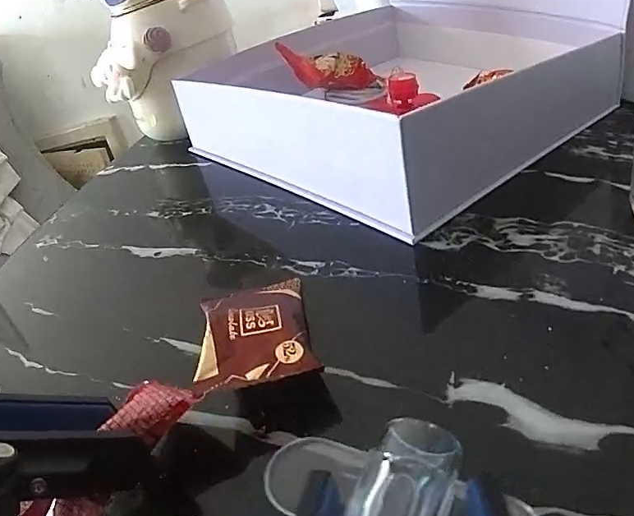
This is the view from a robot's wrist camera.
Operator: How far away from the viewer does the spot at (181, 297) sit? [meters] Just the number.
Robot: 0.225
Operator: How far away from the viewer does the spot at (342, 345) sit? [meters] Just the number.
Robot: 0.178
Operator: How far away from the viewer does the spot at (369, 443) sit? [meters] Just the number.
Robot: 0.143
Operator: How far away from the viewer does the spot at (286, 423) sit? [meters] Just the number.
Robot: 0.156
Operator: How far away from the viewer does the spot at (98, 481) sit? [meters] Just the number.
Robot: 0.119
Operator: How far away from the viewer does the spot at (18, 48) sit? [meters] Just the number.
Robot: 0.908
